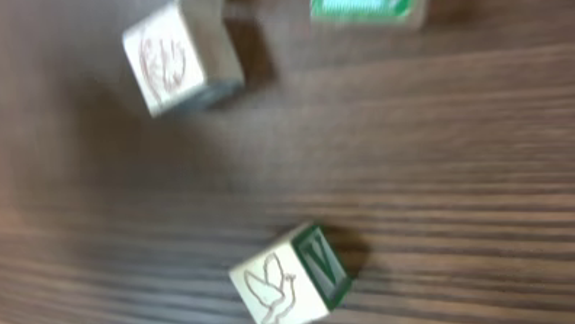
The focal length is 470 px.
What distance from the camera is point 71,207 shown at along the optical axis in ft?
0.799

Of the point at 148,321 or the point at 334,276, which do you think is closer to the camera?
the point at 334,276

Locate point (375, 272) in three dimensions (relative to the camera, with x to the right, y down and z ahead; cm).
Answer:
(3.4, 4.3, 18.3)

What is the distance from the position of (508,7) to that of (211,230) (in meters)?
0.142

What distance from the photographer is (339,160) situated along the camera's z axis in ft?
0.596

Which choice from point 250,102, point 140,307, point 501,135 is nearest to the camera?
point 501,135

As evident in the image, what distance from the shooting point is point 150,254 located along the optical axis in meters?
0.227

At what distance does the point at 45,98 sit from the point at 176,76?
0.110 metres

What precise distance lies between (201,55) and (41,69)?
119 millimetres

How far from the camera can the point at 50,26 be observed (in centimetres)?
22.8

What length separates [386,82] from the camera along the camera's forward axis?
6.69 inches

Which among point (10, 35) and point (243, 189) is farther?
point (10, 35)

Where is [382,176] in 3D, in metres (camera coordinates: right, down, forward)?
(0.035, 0.006, 0.176)

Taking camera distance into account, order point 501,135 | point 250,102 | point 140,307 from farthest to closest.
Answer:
point 140,307, point 250,102, point 501,135

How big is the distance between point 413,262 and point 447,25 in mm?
84

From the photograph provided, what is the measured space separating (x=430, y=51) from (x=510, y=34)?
0.079ft

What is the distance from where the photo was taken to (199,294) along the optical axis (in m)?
0.220

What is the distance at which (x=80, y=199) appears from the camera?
240mm

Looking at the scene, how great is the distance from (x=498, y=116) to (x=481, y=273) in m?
0.055

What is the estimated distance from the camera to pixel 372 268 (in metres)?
0.183

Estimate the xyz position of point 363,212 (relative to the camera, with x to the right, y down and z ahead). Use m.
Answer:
(0.029, 0.020, 0.181)

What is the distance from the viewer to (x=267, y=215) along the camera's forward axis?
0.649 feet

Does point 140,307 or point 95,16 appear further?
point 140,307
